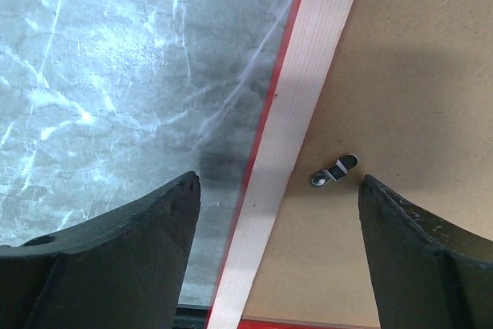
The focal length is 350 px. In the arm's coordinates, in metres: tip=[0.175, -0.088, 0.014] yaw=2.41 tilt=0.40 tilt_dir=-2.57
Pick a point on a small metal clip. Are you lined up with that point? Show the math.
Small metal clip: pixel (330, 174)
Where the gripper would land: (277, 166)
Error right in the image ≈ 0.025 m
Error up in the image ≈ -0.003 m
Image right, in the arm's axes = (cos(yaw), sin(yaw)) = (cos(2.41), sin(2.41)) = (-0.744, 0.668)
Image up, in the arm's axes = (-sin(yaw), cos(yaw)) = (-0.668, -0.744)
Move = error right × image right + error up × image up = 0.025 × (-0.744, 0.668) + (-0.003) × (-0.668, -0.744) = (-0.017, 0.019) m
Target = tip + move = (0.175, -0.088) + (-0.017, 0.019) = (0.158, -0.069) m
Distance to move = √((-0.017)² + 0.019²) = 0.025 m
Lined up (within 0.02 m)? 0.025 ≥ 0.02, so no
